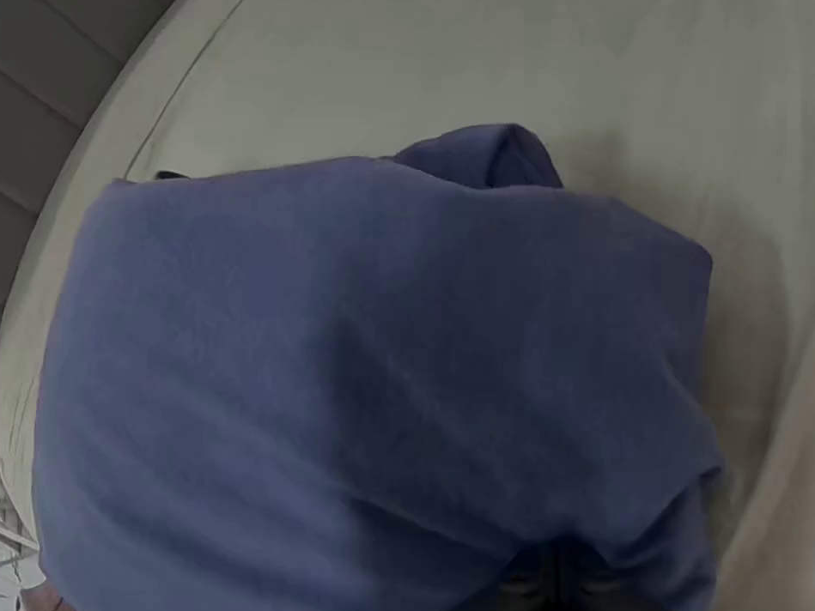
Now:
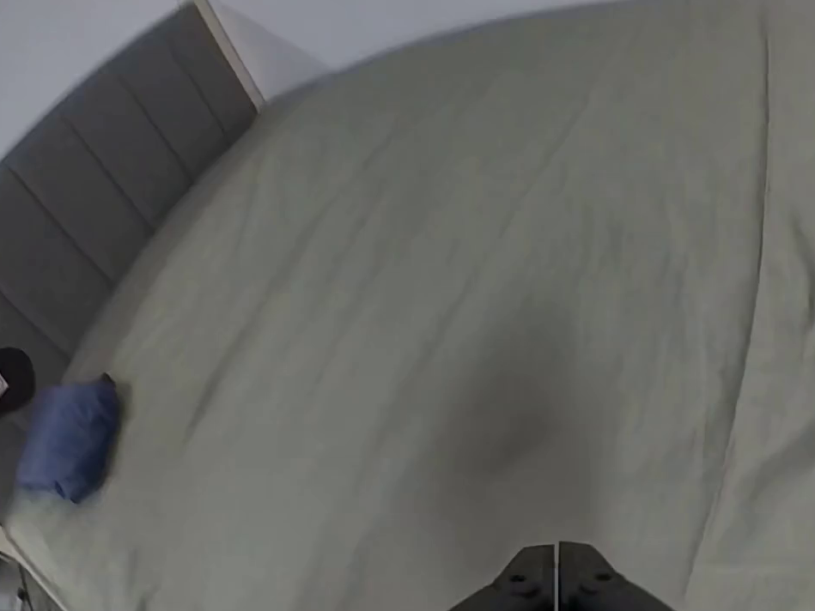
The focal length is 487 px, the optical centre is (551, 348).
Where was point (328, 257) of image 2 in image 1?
[253, 17]
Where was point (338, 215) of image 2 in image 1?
out of view
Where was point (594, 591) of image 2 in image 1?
on the gripper
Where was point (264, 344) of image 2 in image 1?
[167, 132]
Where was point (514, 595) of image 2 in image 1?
on the gripper
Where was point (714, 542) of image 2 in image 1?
out of view
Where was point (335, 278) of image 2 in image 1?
[252, 34]
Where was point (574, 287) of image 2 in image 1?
out of view
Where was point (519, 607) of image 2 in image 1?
on the gripper
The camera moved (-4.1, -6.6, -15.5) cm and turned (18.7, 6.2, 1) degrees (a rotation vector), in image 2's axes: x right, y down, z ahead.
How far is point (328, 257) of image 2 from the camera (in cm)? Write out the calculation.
Match in image 1: (253, 17)
Lens distortion: too large to triangulate
Estimated depth ≈ 49.1 cm
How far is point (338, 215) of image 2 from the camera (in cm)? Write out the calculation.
Match in image 1: out of view, so can't triangulate
Estimated depth ≈ 53.7 cm
